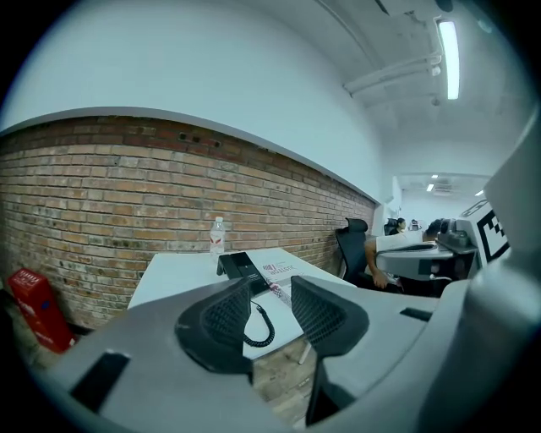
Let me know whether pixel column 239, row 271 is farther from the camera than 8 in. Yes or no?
yes
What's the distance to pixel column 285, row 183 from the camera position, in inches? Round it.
around 37 in
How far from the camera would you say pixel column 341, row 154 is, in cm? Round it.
around 111 cm
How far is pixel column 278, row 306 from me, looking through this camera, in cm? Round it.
around 35 cm
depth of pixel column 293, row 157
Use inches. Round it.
around 34 in
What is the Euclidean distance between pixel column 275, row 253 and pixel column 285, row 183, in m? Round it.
around 0.51 m
